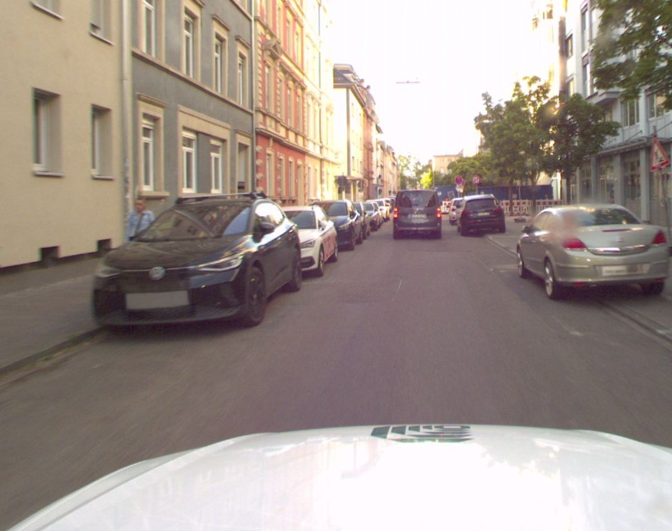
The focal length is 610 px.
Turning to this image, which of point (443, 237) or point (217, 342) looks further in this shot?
point (443, 237)

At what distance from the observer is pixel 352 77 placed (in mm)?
60802

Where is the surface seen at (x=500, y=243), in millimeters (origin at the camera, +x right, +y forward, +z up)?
(5610, 19904, 712)

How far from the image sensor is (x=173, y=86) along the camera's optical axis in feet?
54.4

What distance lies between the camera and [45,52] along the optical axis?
35.5ft

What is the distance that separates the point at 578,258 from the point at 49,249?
9.00 m

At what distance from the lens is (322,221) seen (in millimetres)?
13452

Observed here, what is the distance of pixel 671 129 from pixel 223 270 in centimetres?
2162

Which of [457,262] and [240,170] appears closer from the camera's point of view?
[457,262]

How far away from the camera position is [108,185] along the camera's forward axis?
12.9 meters

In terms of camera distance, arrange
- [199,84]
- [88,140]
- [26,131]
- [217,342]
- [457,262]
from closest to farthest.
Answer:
[217,342] → [26,131] → [88,140] → [457,262] → [199,84]

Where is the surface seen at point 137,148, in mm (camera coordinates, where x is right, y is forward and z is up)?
(-4514, 14613, 2735)

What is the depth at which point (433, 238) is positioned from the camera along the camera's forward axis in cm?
2269

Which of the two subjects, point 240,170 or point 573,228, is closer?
point 573,228

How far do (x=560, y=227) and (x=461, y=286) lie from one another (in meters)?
2.17

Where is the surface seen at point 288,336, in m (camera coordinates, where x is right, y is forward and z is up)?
(-0.49, 7.13, -0.77)

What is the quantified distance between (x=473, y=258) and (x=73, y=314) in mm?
9520

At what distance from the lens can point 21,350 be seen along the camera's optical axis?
693 cm

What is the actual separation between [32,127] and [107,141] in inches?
103

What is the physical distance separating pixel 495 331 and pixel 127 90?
419 inches

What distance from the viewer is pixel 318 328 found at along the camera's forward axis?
7.46 meters

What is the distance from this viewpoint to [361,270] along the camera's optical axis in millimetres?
13102

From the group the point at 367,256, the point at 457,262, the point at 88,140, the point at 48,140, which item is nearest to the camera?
the point at 48,140
